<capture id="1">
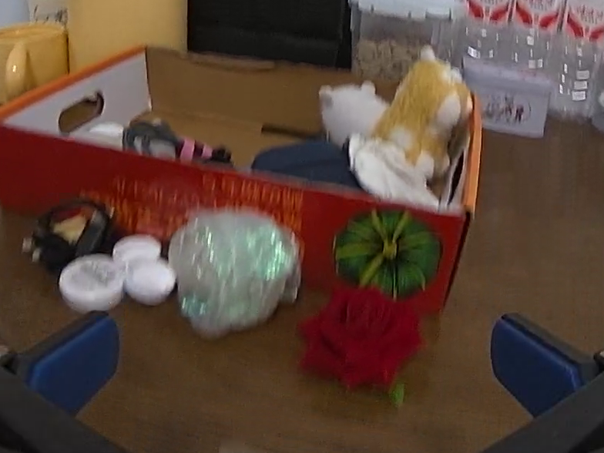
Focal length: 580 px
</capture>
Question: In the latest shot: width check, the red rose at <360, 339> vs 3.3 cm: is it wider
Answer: yes

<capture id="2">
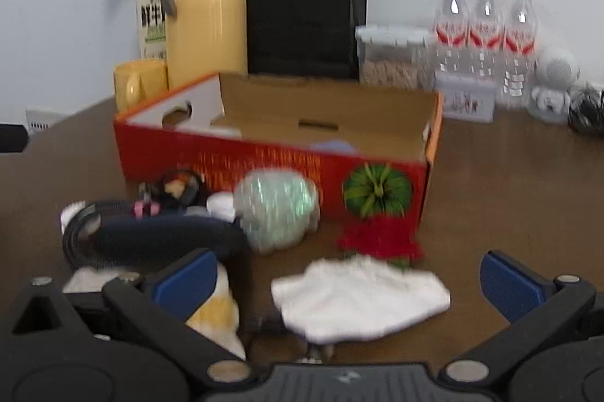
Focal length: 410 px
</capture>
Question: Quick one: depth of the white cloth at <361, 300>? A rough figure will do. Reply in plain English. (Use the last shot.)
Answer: It's 25 cm away.

